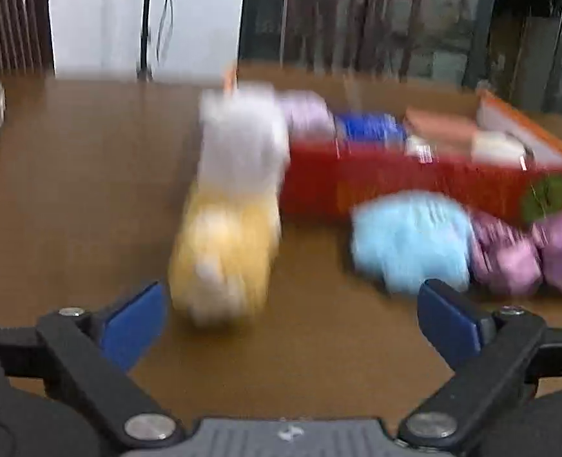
Checking: how far is the point at (454, 57) from my camera right now? Measure in centimetres. Just the number.
220.7
quick check: the point at (416, 403) or the point at (67, 126) closer to cam?
point at (416, 403)
how far between the point at (11, 147) and the point at (358, 427)
Measure in centimetres. Just the number.
48.7
Looking at this photo, would you say the point at (358, 427) is nearer to the camera than the point at (193, 150)? Reply YES or NO.
YES
In this picture, how far from the camera is the point at (466, 390)? Measure in centimetres. Just the number.
7.1
Can you estimate how far the point at (454, 57) is from the point at (193, 150)? Measure in centimetres. Just the number.
212.1
